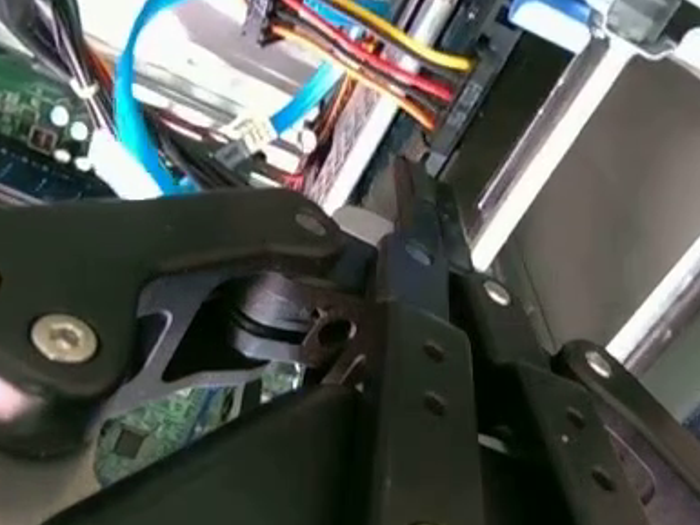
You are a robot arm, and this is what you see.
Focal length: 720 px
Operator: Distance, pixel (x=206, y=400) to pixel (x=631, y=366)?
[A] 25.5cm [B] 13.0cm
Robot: [A]
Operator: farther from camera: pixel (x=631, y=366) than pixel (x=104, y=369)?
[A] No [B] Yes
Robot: [B]
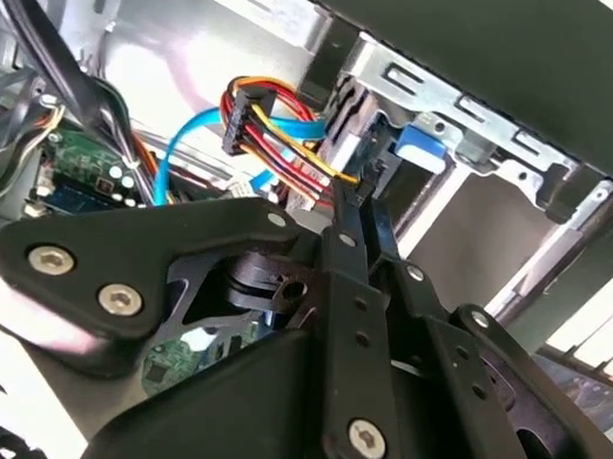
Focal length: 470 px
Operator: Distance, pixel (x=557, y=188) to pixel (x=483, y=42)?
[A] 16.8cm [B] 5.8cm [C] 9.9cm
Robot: [B]
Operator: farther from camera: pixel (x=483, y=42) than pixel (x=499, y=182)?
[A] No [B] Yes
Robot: [A]
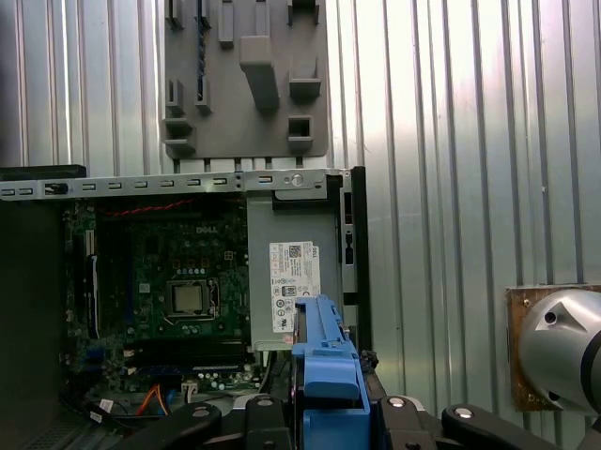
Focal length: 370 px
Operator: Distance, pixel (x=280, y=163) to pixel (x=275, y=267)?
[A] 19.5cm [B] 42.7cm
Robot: [A]
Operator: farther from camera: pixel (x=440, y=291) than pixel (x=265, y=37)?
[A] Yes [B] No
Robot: [A]
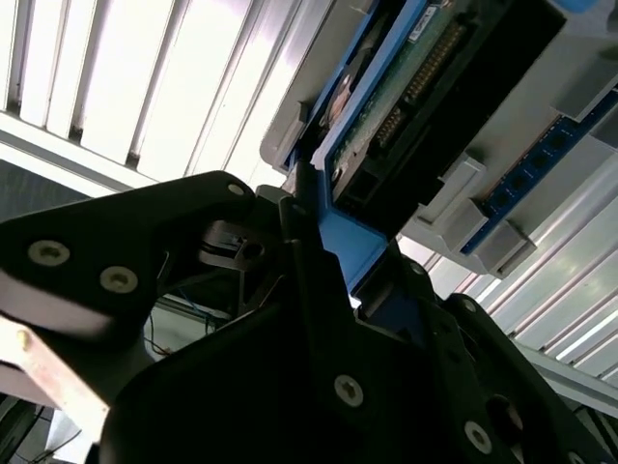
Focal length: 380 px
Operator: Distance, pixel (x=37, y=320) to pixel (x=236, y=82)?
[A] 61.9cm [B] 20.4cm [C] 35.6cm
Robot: [B]
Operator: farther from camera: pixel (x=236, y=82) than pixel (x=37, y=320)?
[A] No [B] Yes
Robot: [B]
